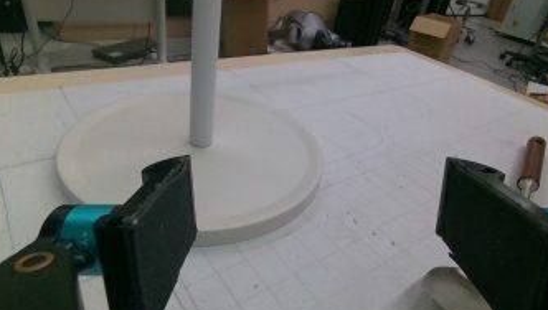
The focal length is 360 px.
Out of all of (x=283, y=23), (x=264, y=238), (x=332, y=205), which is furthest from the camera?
(x=283, y=23)

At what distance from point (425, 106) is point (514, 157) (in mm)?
128

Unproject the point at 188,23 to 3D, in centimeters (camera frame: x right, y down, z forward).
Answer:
(-62.8, -97.1, 268.0)

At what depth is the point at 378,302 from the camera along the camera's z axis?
207 millimetres

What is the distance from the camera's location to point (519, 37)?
368.2 cm

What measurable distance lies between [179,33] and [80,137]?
2600 millimetres

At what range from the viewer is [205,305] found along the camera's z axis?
0.192m

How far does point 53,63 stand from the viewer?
201.1 centimetres

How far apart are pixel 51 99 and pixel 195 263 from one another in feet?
0.837

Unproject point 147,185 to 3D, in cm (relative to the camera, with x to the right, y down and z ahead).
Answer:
(-2.9, 0.7, 8.3)

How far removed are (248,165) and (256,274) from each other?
0.321ft

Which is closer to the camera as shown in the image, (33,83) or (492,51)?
(33,83)

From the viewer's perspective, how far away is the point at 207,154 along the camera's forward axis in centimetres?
29.3

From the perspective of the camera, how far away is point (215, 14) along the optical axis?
0.249 metres

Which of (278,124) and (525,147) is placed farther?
(525,147)

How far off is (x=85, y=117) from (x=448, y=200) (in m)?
0.310

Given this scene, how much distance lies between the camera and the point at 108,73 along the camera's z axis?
43.2 centimetres

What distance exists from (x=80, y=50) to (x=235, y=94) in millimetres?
2217

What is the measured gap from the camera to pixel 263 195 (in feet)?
0.851

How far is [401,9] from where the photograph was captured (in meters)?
3.615

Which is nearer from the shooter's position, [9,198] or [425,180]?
[9,198]

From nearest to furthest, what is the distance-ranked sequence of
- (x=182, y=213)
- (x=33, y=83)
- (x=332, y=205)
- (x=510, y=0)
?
1. (x=182, y=213)
2. (x=332, y=205)
3. (x=33, y=83)
4. (x=510, y=0)

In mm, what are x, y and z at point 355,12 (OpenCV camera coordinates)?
(698, -1218, 3057)
